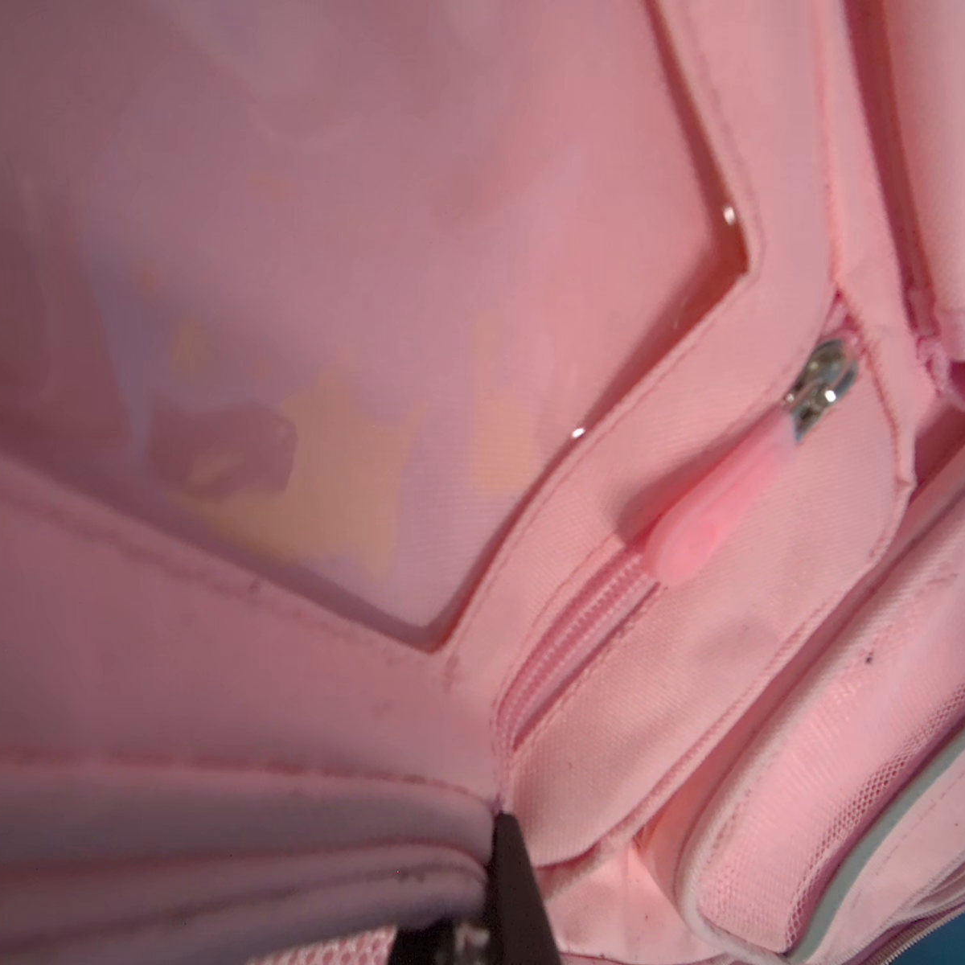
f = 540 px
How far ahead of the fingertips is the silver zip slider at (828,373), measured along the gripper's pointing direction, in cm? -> Approx. 2.1 cm
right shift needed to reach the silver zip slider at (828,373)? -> Yes
